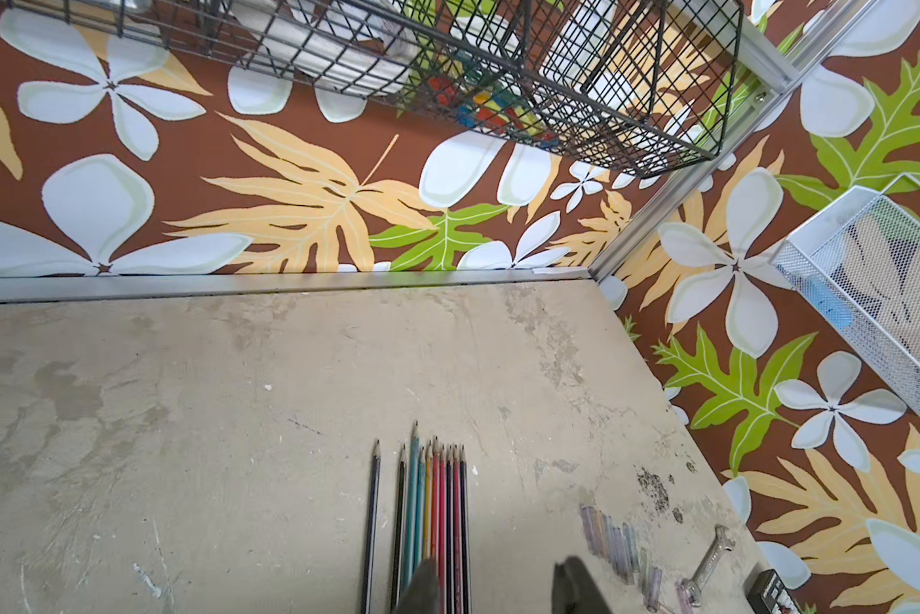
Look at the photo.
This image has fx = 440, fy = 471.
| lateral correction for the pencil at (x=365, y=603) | Left. |
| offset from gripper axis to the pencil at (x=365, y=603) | 0.103 meters left, 0.238 meters down. |
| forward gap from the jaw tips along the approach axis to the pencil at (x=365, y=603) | 0.154 meters. |
